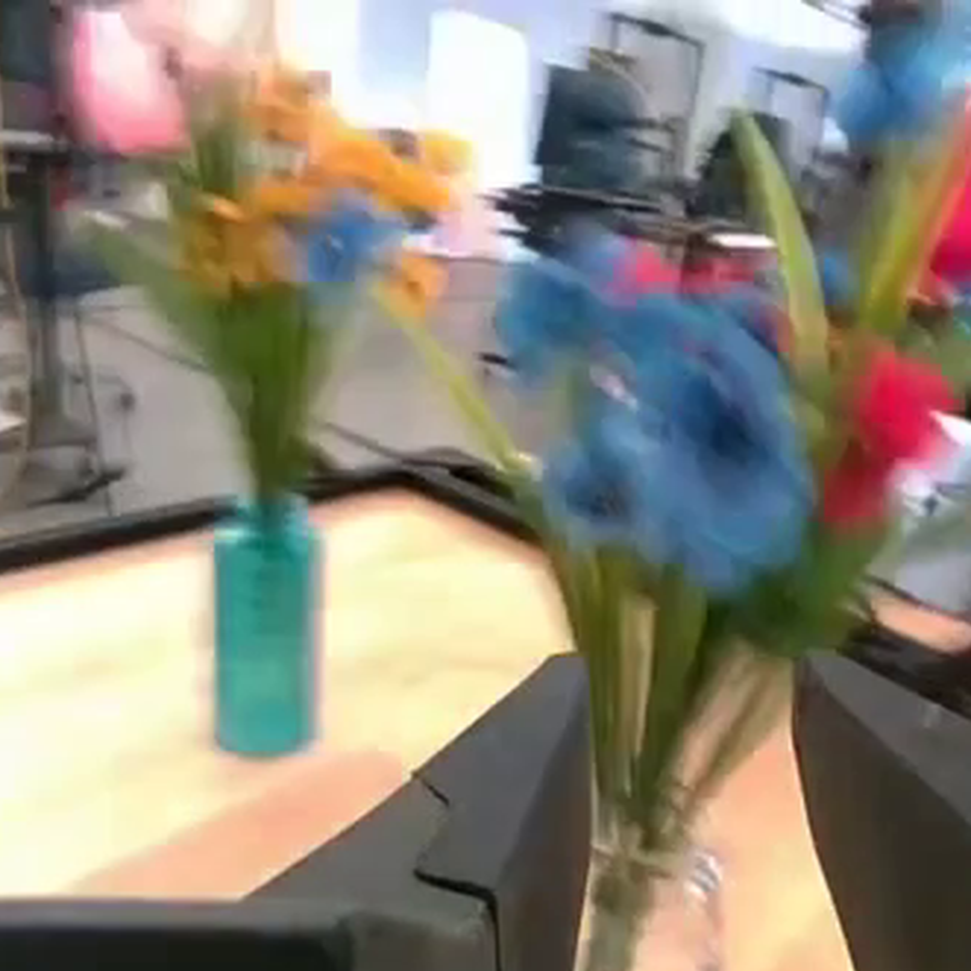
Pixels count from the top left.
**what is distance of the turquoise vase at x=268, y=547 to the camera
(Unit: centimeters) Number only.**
46.4

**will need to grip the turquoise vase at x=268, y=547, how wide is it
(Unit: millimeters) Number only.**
48

